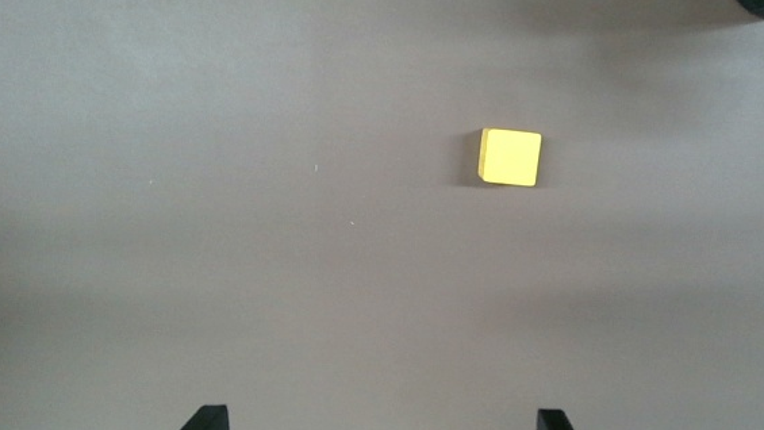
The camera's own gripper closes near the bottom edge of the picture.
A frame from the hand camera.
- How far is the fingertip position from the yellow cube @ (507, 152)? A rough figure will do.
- approx. 14 inches
